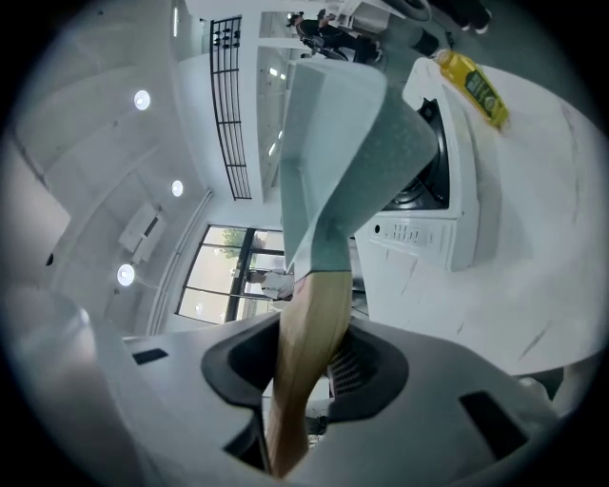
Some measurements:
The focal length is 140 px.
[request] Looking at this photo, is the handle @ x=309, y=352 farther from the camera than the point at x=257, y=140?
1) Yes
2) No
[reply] 2)
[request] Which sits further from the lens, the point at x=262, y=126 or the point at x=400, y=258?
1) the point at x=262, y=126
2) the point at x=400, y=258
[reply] 1)
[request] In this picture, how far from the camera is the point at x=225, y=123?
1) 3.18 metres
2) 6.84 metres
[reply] 1)
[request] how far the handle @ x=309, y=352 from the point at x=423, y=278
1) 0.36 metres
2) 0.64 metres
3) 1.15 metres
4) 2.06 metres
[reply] 1)
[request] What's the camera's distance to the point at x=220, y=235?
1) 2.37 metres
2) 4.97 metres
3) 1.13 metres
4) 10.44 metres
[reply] 2)
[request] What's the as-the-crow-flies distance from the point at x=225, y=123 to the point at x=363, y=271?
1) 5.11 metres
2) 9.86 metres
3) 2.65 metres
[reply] 1)
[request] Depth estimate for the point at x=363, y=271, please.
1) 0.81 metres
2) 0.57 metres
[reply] 2)
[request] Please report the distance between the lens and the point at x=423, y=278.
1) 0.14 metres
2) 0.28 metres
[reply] 2)
